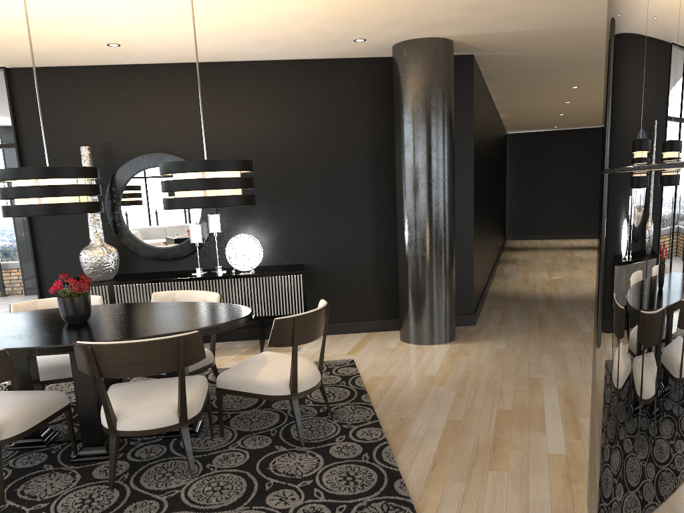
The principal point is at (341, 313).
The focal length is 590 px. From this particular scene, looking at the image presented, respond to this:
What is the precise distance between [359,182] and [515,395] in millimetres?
2796

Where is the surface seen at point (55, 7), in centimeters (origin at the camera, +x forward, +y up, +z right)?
(386, 200, -187)

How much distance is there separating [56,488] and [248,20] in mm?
3415

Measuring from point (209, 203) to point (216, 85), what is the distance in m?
2.90

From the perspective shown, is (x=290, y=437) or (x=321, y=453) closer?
(x=321, y=453)

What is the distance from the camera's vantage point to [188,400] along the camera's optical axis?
3182 millimetres

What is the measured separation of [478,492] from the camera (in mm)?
2888

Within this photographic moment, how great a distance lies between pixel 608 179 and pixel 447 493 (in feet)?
7.53

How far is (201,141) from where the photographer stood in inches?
226

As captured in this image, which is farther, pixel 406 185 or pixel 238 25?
pixel 406 185

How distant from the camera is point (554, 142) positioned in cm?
1485

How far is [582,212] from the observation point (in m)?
15.0

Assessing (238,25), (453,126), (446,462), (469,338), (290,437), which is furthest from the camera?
(469,338)

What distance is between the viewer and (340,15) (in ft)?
14.1

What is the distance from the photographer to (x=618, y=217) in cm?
82

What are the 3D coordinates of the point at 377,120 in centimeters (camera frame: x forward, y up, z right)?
(584, 191, 35)

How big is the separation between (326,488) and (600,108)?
402 inches

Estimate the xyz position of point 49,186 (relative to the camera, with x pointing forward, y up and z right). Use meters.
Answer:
(3.18, 0.68, -1.58)

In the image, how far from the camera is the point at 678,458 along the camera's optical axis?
0.70 m

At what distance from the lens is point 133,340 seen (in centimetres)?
289

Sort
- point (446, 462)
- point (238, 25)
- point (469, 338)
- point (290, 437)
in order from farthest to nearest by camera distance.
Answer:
point (469, 338)
point (238, 25)
point (290, 437)
point (446, 462)

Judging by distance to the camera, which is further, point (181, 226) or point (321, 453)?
point (181, 226)

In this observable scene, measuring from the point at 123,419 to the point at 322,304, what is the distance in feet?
4.24
